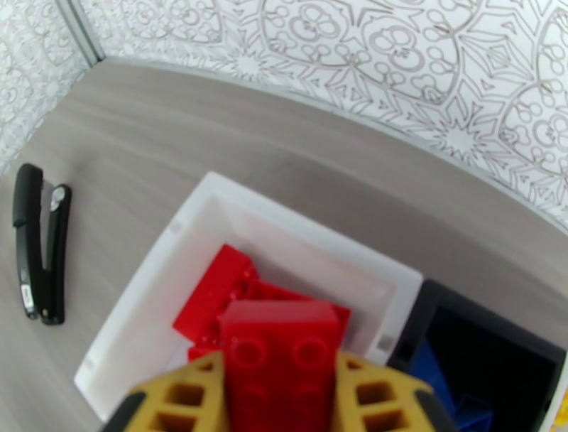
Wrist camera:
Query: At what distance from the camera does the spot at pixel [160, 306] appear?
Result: 14.6 cm, roughly.
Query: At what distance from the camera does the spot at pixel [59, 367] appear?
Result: 17.9 cm, roughly.
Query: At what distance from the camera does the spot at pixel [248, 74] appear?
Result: 32.2 cm, roughly.
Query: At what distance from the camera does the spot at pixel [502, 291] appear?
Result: 18.3 cm, roughly.
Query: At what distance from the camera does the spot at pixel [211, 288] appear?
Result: 17.1 cm, roughly.
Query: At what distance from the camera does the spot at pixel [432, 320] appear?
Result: 11.3 cm, roughly.
